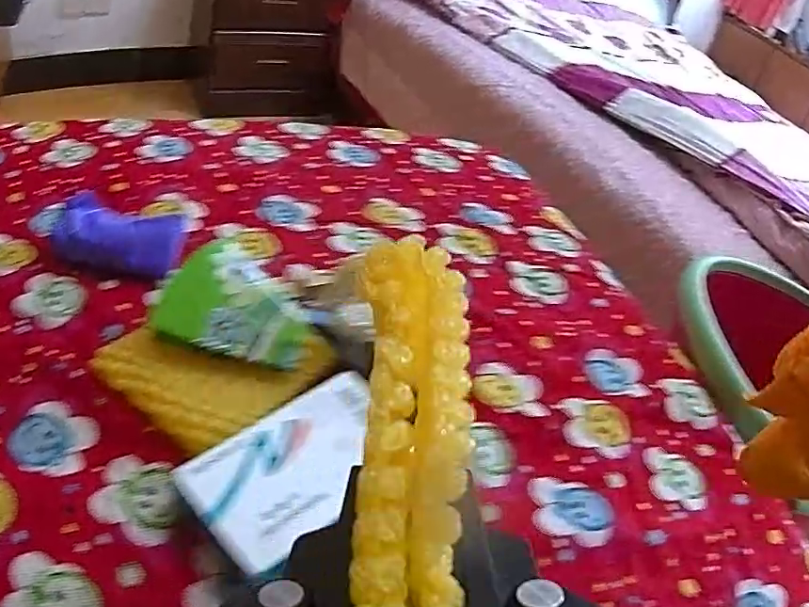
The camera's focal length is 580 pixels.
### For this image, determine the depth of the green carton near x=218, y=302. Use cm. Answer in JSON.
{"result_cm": 23.7}

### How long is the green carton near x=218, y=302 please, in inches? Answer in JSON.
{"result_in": 2.5}

